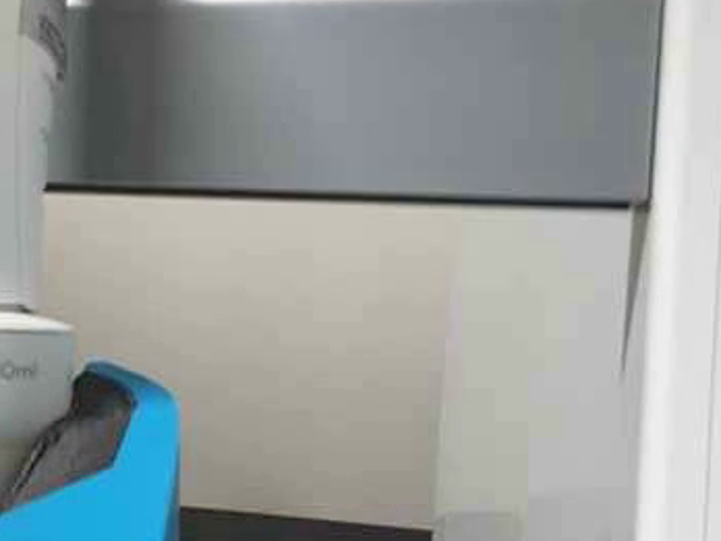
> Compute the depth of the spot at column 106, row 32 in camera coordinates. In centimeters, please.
It's roughly 18.8 cm from the lens.
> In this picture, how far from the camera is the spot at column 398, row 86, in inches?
The spot at column 398, row 86 sits about 7.1 in away.
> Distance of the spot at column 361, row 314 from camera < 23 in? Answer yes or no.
no
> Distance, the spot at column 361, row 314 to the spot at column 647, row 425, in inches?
I'd say 29.5 in.
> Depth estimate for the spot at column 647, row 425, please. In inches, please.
Approximately 6.5 in.
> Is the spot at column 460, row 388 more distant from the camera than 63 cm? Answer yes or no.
no
